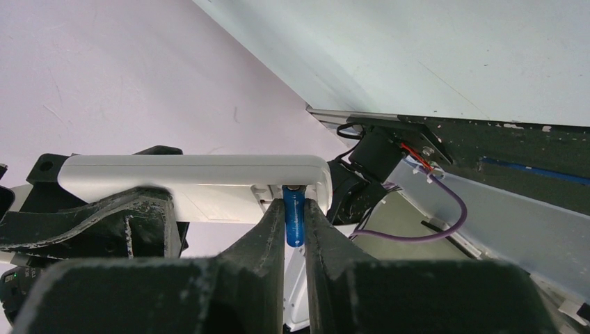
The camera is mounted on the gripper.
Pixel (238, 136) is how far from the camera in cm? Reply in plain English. Roughly 68.4 cm.
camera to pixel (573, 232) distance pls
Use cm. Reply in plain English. I'd estimate 30.6 cm.
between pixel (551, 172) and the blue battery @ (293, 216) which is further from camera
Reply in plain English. Pixel (551, 172), by depth.
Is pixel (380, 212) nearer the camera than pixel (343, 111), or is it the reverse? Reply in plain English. Pixel (343, 111), I think.
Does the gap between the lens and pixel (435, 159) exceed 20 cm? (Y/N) Y
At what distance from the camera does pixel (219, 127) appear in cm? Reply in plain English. That's 66.7 cm.
